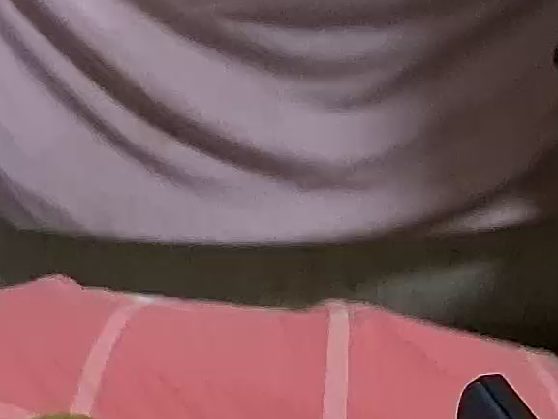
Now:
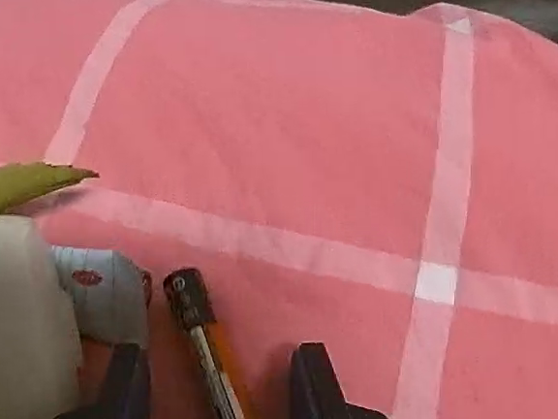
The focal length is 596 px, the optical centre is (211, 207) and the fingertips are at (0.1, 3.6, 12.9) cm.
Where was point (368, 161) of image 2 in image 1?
[281, 407]
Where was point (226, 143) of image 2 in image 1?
[190, 403]
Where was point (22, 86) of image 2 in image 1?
[46, 366]
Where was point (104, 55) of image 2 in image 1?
[103, 348]
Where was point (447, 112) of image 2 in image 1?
[330, 373]
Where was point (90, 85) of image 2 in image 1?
[96, 368]
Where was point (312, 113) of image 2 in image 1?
[243, 382]
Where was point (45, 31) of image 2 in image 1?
[55, 328]
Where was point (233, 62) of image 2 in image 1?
[190, 353]
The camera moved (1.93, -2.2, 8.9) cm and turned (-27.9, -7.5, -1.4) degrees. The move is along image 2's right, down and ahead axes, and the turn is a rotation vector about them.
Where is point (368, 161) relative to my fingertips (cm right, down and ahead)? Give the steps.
In image 1: (281, 407)
Lens distortion: too large to triangulate
Depth by eye ≈ 14.6 cm
Right of the camera ≈ 4.0 cm
Down from the camera ≈ -1.1 cm
Offset = (right, down, depth) − fingertips = (4.0, -1.1, 14.6) − (0.1, 3.6, 12.9) = (3.9, -4.7, 1.7) cm
Between the fingers? no
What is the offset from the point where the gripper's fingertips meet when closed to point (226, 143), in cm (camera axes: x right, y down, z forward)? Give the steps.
In image 1: (190, 403)
Lens distortion: small
Corrected for the turn = (190, 403) rotated by (27.9, 7.5, 1.4) degrees = (268, 105)
Shift in x = 268 − 226 = 42 px
Pixels from centre = 268 − 211 = 57 px
Depth = (focal length × move right − pixels from centre × move ahead) ÷ shift = (596 × 1.93 − 57 × 8.9) ÷ 42 = (1150.28 − 507.3) ÷ 42 = 642.98 ÷ 42 = 15.3 cm
Right of the camera = (x − centre x) × depth ÷ focal length = (226 − 211) × 15.3 ÷ 596 = 0.4 cm
Down from the camera = (y − centre y) × depth ÷ focal length = (143 − 207) × 15.3 ÷ 596 = -1.6 cm
Offset = (right, down, depth) − fingertips = (0.4, -1.6, 15.3) − (0.1, 3.6, 12.9) = (0.3, -5.2, 2.4) cm
Between the fingers? no
